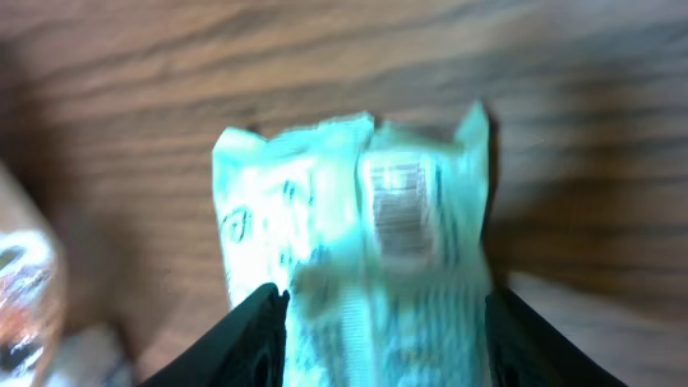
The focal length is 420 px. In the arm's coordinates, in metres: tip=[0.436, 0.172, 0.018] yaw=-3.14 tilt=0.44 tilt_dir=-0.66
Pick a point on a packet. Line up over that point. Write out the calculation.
Packet: at (352, 197)
Going straight down, the gripper lands at: (412, 283)
Offset right in the image ≈ -0.017 m
Offset up in the image ≈ 0.021 m
Image right, in the arm's axes = (cos(yaw), sin(yaw)) = (cos(-3.14), sin(-3.14)) = (-1.000, -0.002)
Image up, in the arm's axes = (-sin(yaw), cos(yaw)) = (0.002, -1.000)
Move = offset right × image right + offset up × image up = -0.017 × (-1.000, -0.002) + 0.021 × (0.002, -1.000) = (0.017, -0.021) m
Target = tip + move = (0.436, 0.172) + (0.017, -0.021) = (0.453, 0.151) m
Length of the move = √(0.017² + (-0.021)²) = 0.027 m
Lined up already (within 0.02 m)? 0.027 ≥ 0.02, so no
